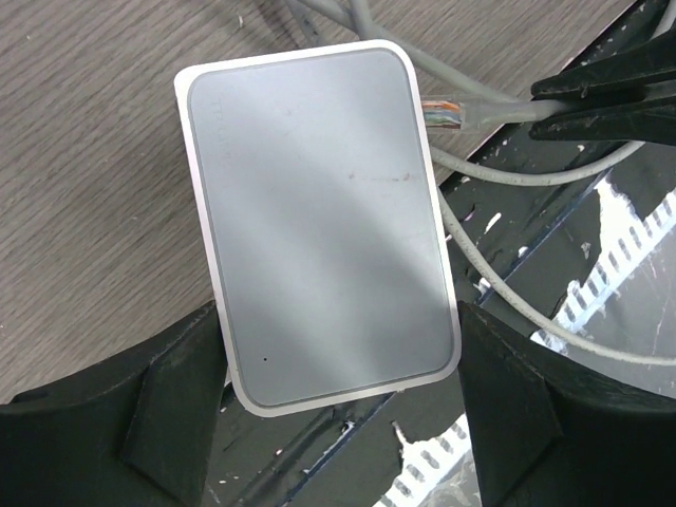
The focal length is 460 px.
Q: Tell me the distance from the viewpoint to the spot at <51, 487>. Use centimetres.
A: 6.2
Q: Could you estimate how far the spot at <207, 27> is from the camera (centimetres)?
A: 19.0
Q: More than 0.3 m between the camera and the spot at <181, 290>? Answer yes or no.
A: no
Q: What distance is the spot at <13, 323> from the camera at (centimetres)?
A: 18.3
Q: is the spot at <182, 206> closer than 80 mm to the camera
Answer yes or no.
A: no
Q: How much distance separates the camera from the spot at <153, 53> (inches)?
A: 7.3
